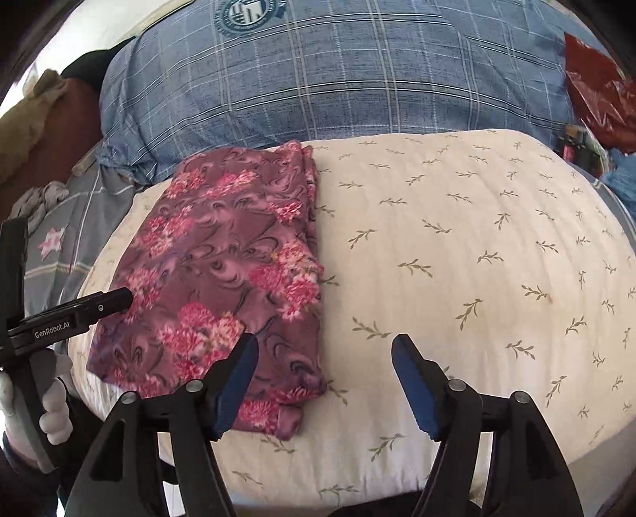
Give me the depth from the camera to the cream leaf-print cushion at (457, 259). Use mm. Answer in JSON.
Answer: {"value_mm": 175}
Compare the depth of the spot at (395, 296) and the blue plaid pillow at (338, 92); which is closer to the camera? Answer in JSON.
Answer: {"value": "spot at (395, 296)"}
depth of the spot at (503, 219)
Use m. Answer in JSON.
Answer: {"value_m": 0.184}
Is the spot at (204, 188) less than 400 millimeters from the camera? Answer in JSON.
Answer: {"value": true}
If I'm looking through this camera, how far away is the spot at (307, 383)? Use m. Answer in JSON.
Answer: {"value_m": 0.130}
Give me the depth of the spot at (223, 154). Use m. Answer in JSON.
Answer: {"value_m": 0.267}
